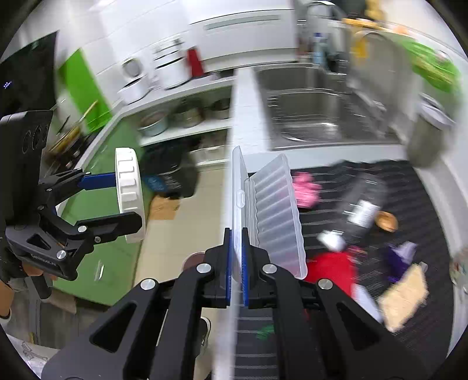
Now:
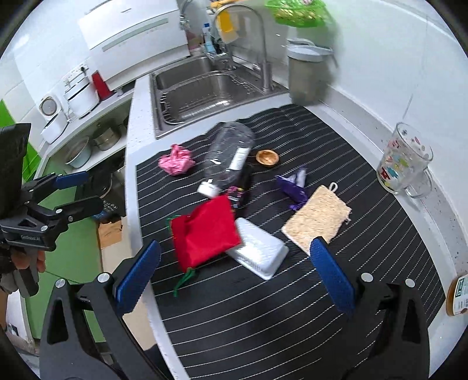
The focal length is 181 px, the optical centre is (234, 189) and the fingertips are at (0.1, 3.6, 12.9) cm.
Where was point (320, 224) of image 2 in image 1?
[407, 303]
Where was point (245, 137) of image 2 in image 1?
[378, 194]
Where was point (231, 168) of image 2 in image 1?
[360, 224]
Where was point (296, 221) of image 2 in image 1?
[392, 295]
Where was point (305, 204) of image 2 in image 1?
[401, 280]
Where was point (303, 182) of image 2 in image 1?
[411, 260]
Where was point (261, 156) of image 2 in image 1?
[380, 217]
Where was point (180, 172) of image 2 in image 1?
[306, 207]
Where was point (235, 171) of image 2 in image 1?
[362, 229]
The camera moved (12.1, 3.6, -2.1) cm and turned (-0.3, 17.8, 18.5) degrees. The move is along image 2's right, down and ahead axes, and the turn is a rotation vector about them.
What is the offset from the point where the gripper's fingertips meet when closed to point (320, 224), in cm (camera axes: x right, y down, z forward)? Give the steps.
Match in image 1: (407, 303)
Lens distortion: too large to triangulate
Estimated depth ≈ 21.6 cm
Right of the camera ≈ 11.5 cm
Down from the camera ≈ 4.7 cm
Offset = (right, down, depth) - fingertips = (11.5, 4.7, 21.6) - (0.1, 3.6, 12.9) = (11.4, 1.1, 8.7) cm
If I closed now, would that point be between the fingertips? no
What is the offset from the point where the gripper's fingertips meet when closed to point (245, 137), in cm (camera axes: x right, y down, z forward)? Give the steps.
Match in image 1: (378, 194)
Lens distortion: too large to triangulate
Estimated depth ≈ 27.7 cm
Right of the camera ≈ 1.7 cm
Down from the camera ≈ -8.2 cm
Offset = (right, down, depth) - fingertips = (1.7, -8.2, 27.7) - (0.1, 3.6, 12.9) = (1.6, -11.8, 14.8) cm
If I closed now, would that point be between the fingertips? no
